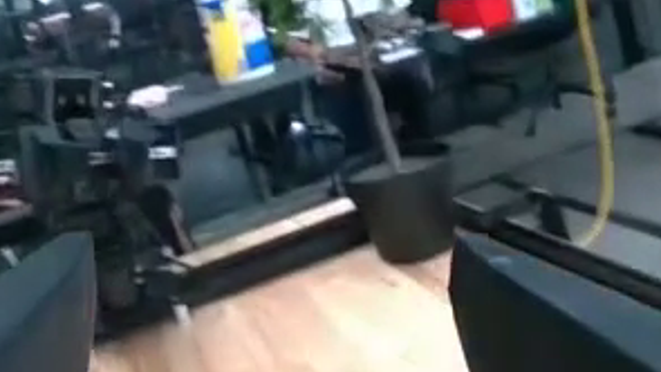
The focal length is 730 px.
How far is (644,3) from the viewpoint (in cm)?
367.6

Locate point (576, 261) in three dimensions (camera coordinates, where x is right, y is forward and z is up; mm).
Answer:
(198, 642, -60)

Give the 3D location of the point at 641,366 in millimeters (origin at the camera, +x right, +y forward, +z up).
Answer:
(28, 73, -16)

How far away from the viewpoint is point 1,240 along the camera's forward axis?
116.2 cm

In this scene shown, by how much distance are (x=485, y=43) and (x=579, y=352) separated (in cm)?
256.2

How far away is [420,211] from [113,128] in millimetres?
308

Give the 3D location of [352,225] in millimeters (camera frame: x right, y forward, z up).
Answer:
(22, 842, -43)

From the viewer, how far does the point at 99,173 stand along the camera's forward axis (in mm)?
600

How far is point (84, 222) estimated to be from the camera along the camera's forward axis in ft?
2.282

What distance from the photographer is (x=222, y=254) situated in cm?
81.4

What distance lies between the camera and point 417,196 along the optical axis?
73.1 centimetres

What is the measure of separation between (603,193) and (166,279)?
2.175 metres

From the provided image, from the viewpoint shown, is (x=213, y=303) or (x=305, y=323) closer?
(x=305, y=323)

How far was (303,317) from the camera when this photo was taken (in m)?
0.695

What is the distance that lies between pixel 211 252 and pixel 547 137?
279.1 centimetres

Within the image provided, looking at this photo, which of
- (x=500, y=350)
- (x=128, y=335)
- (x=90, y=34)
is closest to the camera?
(x=500, y=350)

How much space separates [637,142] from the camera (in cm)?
311.4

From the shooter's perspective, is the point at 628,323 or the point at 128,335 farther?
the point at 128,335

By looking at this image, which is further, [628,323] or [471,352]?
[471,352]

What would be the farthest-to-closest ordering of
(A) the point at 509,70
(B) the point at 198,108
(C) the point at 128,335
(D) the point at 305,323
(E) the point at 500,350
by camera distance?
(A) the point at 509,70, (B) the point at 198,108, (C) the point at 128,335, (D) the point at 305,323, (E) the point at 500,350

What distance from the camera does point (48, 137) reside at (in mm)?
571

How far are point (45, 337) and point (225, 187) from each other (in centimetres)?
285.1
